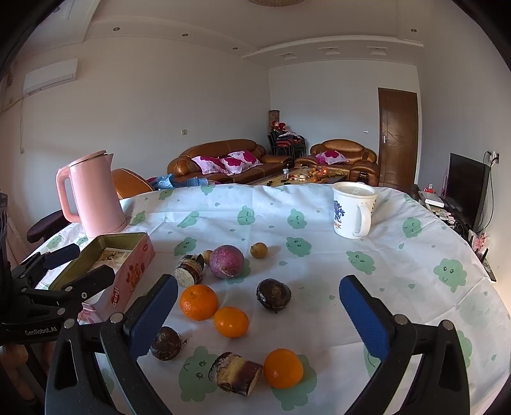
### Please determine how far apart the tin seen at (x=134, y=271) and the purple round fruit seen at (x=225, y=260) are. Tell me briefly.
Straight line: 6.3in.

### open gripper how much for the purple round fruit? Tell me briefly.
2.0in wide.

### i need the depth for the tin
Answer in a sentence.
The tin sits about 10.5in away.

### Which of the cloud-print tablecloth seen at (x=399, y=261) and the white mug is at the front, depth-wise? Tell me briefly.
The cloud-print tablecloth, I think.

